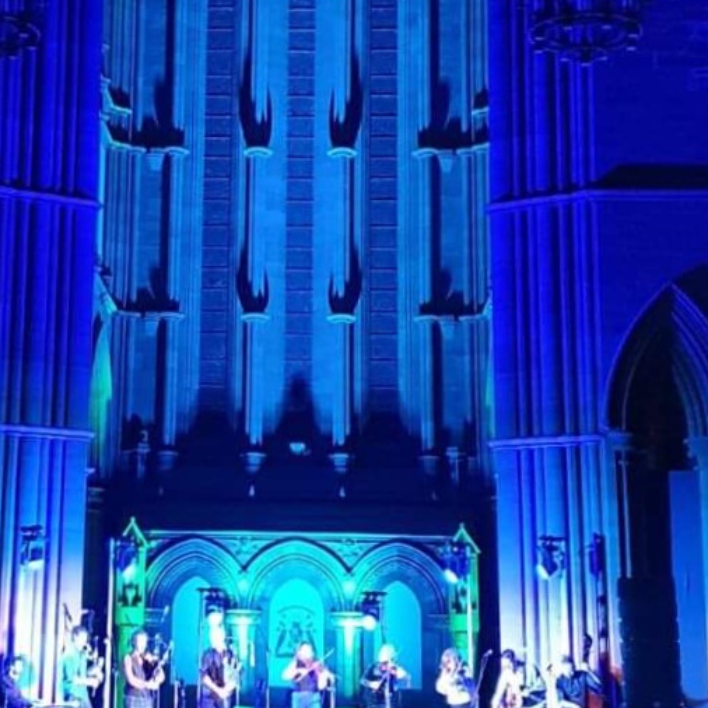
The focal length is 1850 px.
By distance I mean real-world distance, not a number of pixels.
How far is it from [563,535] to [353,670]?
1003 centimetres

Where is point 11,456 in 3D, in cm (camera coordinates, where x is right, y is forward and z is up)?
(-445, 2408, -134)

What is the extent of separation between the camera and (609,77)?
989 inches

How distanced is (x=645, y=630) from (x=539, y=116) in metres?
7.01

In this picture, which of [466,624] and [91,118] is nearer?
[91,118]

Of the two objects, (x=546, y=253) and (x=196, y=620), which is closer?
(x=546, y=253)

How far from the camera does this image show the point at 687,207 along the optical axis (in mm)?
24902

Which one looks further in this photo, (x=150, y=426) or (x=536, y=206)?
(x=150, y=426)

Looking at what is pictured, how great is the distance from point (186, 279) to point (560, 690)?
14704 millimetres

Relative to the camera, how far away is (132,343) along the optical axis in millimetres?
35185

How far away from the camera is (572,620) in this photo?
2421 cm

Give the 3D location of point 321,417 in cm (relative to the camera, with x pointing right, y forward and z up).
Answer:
(-63, 3541, -120)

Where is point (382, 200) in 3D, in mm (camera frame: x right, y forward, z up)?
(566, 36403, 3015)

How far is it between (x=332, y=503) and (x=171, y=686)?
4.42 metres

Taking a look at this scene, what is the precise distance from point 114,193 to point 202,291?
8.41 feet

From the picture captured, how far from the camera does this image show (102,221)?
115ft

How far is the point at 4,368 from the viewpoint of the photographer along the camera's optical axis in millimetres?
24299

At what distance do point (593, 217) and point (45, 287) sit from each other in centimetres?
740

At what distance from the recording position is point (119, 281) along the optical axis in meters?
35.6

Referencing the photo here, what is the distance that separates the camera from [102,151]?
3514 centimetres

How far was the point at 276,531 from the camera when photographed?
3402 cm
